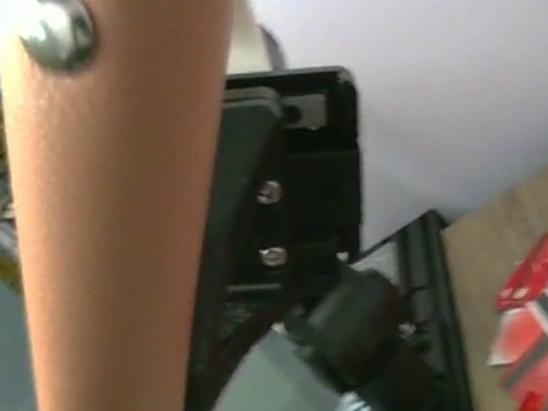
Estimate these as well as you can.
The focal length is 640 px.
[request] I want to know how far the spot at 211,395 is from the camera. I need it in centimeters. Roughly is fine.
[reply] 13 centimetres
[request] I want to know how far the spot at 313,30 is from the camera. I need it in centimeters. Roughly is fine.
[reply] 70 centimetres
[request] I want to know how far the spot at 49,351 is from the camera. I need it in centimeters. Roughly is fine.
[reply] 7 centimetres
